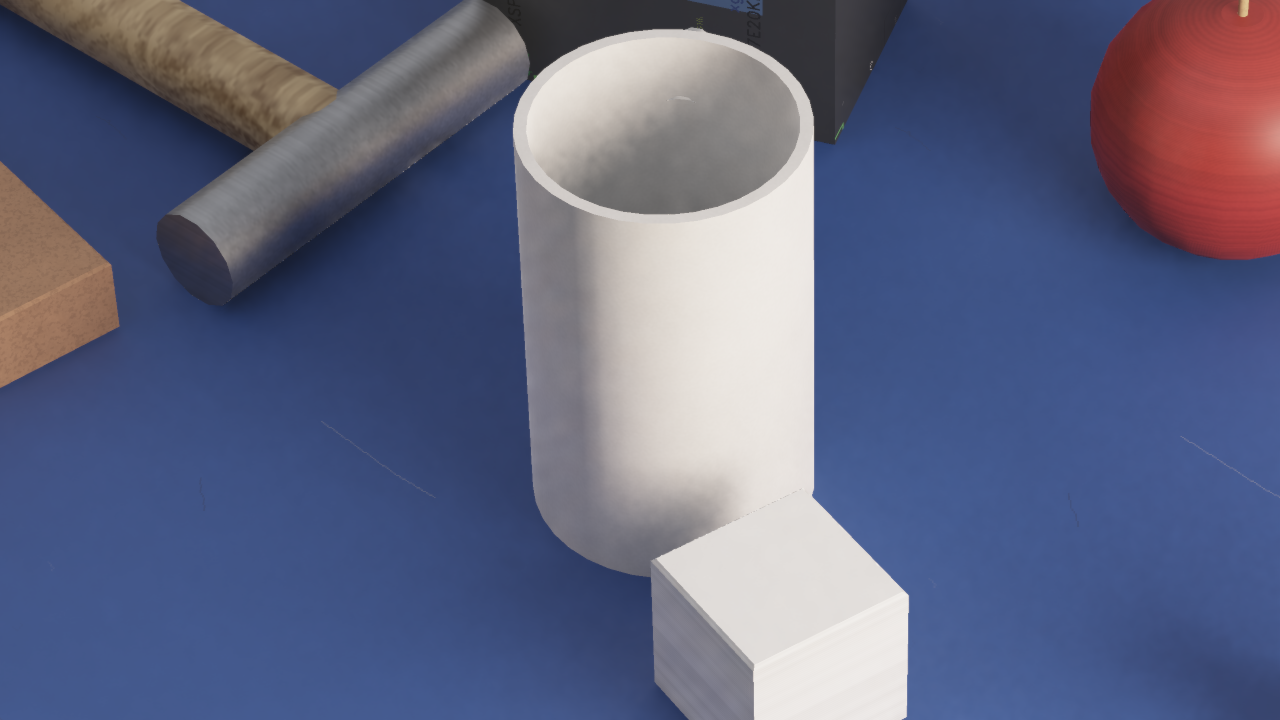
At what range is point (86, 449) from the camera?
1.199 metres

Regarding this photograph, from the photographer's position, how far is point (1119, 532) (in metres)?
1.169

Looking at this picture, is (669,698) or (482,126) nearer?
(669,698)

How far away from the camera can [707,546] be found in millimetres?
1111

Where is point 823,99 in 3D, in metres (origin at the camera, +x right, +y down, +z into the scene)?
(0.047, -0.067, 1.265)

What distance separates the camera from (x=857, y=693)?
111.0 centimetres

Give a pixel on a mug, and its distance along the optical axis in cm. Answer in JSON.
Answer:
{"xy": [665, 302], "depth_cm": 110.2}

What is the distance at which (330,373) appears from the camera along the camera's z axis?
1217mm

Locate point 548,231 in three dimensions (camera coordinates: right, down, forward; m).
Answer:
(-0.020, -0.029, 1.104)

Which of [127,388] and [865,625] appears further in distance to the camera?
[127,388]

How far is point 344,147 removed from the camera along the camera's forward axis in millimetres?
1243

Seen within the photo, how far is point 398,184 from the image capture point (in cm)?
126.8

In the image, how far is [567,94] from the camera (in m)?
1.133

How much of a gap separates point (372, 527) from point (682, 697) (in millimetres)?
97

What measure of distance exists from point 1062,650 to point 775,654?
0.088 metres

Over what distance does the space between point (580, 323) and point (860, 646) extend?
0.097 m

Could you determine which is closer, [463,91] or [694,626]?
[694,626]

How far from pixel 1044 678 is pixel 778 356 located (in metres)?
0.096
